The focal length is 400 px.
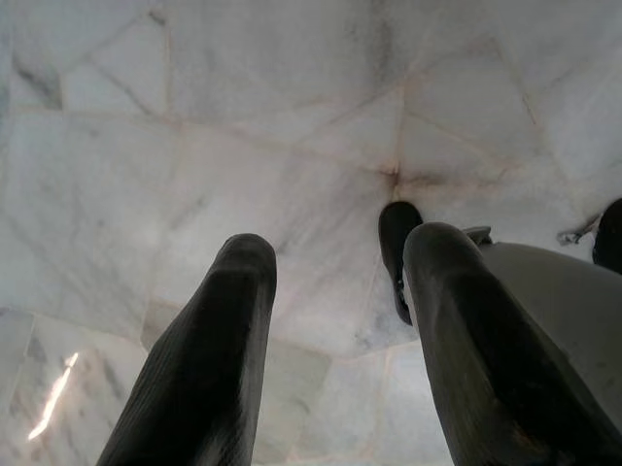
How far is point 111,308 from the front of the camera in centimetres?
73.7

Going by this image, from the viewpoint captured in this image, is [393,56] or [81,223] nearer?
[393,56]

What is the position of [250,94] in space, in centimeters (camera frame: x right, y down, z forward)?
(-10.4, -22.5, 64.0)

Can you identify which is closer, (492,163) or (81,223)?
(492,163)

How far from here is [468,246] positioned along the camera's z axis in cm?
9.2

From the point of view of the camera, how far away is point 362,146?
2.056 feet

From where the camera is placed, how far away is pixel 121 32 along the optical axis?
658 millimetres

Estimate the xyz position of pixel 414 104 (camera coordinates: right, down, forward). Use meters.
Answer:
(0.154, -0.199, 0.607)

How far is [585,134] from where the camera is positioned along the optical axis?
584mm

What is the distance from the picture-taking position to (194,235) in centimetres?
69.0

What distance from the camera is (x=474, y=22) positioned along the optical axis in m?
0.581

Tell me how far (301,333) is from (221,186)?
287 millimetres

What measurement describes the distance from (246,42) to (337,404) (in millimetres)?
630

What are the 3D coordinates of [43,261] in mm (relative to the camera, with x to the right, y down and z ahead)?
(-515, 54, 744)

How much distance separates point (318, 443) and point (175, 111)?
2.083 ft

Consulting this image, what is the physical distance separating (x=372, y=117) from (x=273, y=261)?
56.3cm

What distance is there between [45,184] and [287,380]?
0.568 metres

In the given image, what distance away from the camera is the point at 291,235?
0.664 metres

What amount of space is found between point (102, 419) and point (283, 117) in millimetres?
685

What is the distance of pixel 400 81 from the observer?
0.605 meters

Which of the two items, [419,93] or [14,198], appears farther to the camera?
[14,198]
